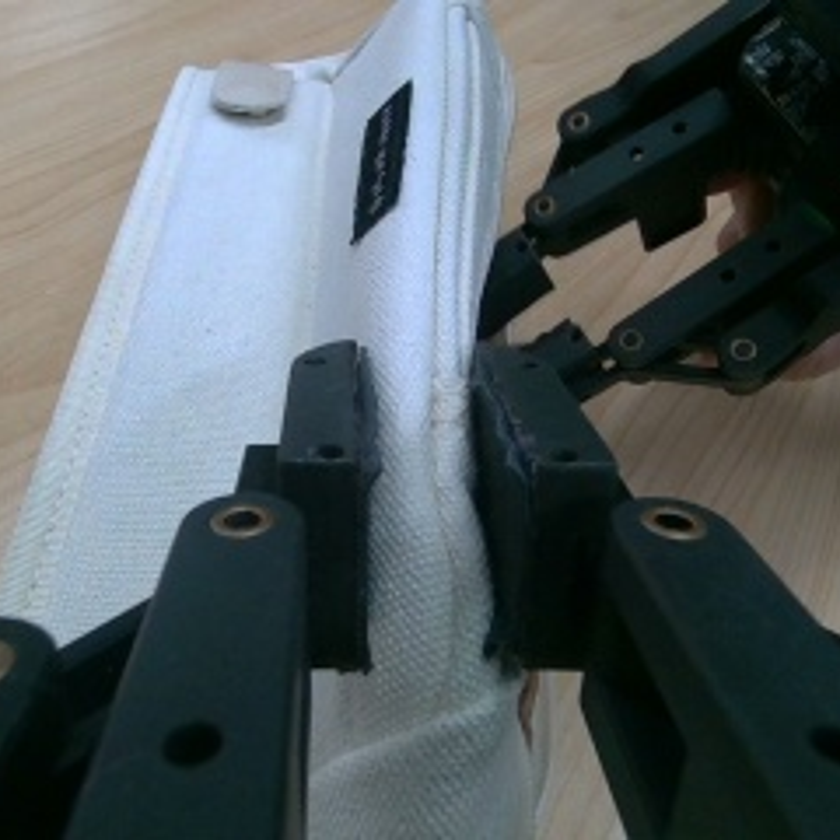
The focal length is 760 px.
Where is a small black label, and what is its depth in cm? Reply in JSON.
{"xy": [379, 159], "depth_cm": 16.4}
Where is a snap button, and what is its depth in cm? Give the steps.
Location: (253, 89)
Opposite edges: (211, 91), (288, 91)
Span in pixels = 288 − 211 = 77 px
Actual span ≈ 2.5 cm
Distance from the camera = focal length × actual span ÷ span in pixels = 760 × 2.5 ÷ 77 = 24.7 cm
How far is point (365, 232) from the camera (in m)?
0.152
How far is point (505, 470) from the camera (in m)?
0.091
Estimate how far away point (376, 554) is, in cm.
9.8
